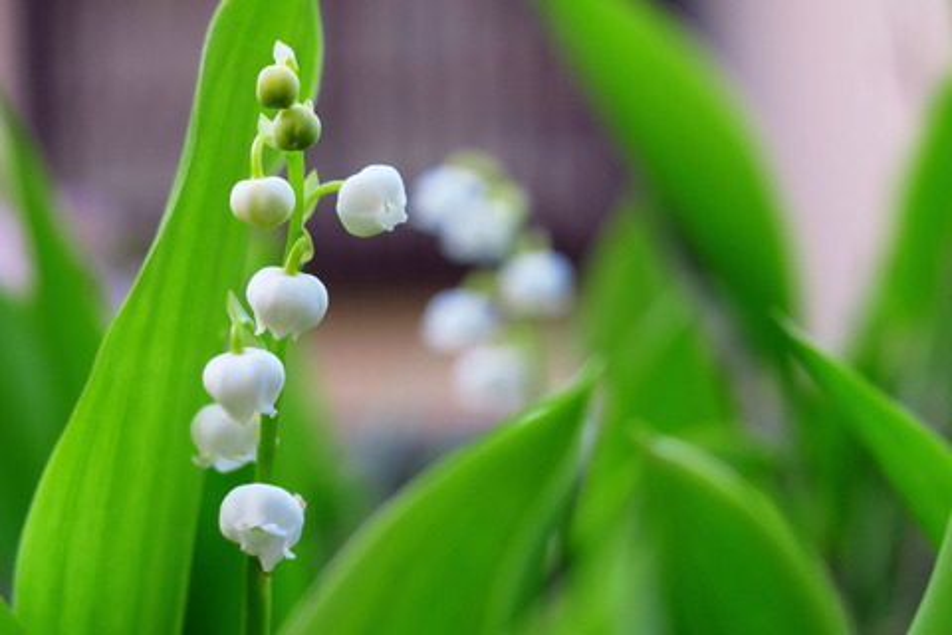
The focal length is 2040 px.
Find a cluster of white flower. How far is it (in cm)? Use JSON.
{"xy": [276, 308], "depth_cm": 17.7}
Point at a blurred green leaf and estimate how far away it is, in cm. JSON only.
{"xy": [641, 362], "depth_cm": 32.7}
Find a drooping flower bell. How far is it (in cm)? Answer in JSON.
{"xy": [262, 520], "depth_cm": 18.1}
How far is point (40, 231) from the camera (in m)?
0.275
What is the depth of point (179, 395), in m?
0.199
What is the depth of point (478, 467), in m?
0.200
